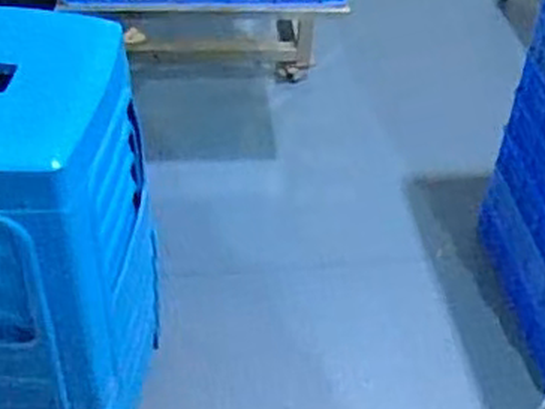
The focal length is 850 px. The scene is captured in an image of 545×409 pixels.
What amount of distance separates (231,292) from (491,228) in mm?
600

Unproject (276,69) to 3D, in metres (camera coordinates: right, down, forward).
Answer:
(0.011, -0.368, 2.298)

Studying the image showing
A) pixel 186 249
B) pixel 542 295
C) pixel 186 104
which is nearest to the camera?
pixel 542 295

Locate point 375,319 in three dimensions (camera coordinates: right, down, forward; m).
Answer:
(0.216, 0.240, 1.792)

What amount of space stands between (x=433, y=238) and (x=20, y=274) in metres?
0.987

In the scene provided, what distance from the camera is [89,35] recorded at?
1173 millimetres

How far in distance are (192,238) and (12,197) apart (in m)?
0.960

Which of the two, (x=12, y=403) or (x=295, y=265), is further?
(x=295, y=265)

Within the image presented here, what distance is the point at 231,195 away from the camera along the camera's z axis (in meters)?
2.041

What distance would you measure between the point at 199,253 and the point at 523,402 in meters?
0.762

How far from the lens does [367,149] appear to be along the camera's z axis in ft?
7.649

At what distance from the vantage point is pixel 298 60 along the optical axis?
230.4 cm

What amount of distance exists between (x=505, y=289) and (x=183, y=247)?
71.0 centimetres

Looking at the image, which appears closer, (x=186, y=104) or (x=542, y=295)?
(x=542, y=295)

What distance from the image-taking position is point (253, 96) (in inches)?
87.47

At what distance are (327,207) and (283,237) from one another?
6.55 inches

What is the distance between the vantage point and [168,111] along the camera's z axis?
215.9 centimetres

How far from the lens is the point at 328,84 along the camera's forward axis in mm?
2359

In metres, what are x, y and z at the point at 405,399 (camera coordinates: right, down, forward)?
(0.263, 0.383, 1.698)

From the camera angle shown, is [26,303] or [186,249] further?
[186,249]

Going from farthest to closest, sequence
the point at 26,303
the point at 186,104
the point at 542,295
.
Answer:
1. the point at 186,104
2. the point at 542,295
3. the point at 26,303

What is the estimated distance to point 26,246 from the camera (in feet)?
3.458

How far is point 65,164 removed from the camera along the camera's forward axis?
1.024 m
